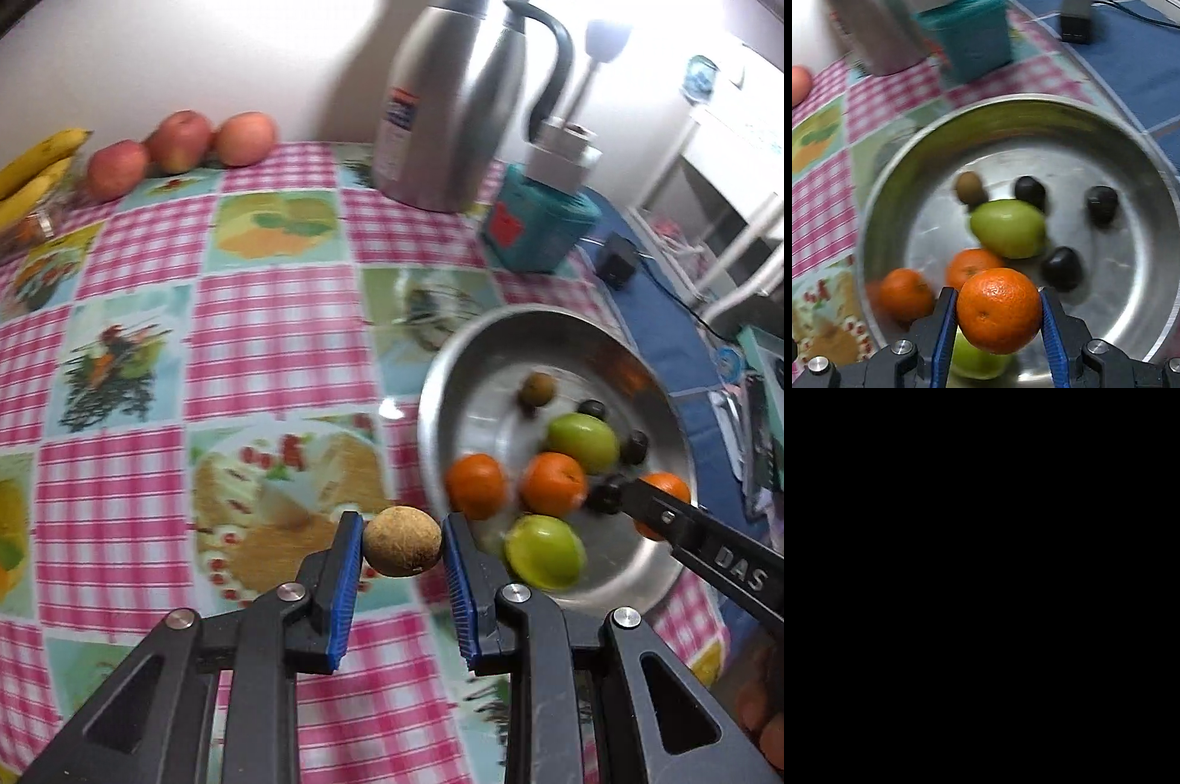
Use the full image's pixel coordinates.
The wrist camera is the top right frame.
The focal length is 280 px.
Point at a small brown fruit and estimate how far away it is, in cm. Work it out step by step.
Location: (970, 187)
Endpoints: (957, 197), (982, 182)
Size in pixels = √((982 − 957)² + (197 − 182)²) = 29 px
Real size ≈ 2.1 cm
Depth = focal length × real size / size in pixels = 280 × 2.1 / 29 = 20.3 cm
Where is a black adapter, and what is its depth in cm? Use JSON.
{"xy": [1077, 21], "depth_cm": 23.3}
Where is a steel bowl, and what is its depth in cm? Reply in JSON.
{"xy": [1156, 193], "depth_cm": 16.6}
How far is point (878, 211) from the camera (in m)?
0.202
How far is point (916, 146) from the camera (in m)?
0.211
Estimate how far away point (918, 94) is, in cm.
27.9
